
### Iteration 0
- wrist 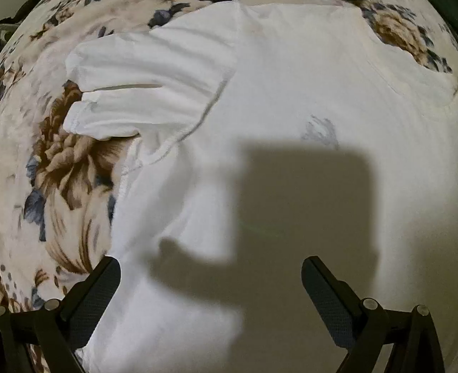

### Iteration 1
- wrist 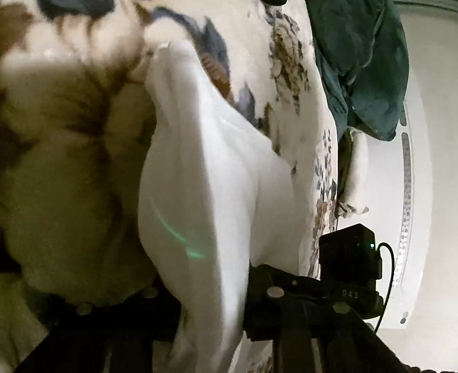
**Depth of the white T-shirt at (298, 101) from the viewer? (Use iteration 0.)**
Relative to the camera, the white T-shirt at (298, 101) sits at a depth of 16.6 cm.

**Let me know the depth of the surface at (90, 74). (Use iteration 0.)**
The estimated depth of the surface at (90, 74) from the camera is 19.7 cm.

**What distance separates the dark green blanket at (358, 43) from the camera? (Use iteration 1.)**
From where the picture was taken, the dark green blanket at (358, 43) is about 43.5 cm away.

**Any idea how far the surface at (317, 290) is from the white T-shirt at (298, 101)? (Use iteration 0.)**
distance from the surface at (317, 290) to the white T-shirt at (298, 101) is roughly 14.3 cm

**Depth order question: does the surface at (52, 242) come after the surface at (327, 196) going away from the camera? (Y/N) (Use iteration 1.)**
N.

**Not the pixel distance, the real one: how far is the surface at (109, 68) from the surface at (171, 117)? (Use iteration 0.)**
The surface at (109, 68) and the surface at (171, 117) are 11.9 cm apart.

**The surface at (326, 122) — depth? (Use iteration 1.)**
The depth at the surface at (326, 122) is 49.5 cm.

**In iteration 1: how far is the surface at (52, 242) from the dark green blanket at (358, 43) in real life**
The vector from the dark green blanket at (358, 43) to the surface at (52, 242) has a length of 71.9 cm.

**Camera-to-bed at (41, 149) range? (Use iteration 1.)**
The depth at the bed at (41, 149) is 6.1 cm.

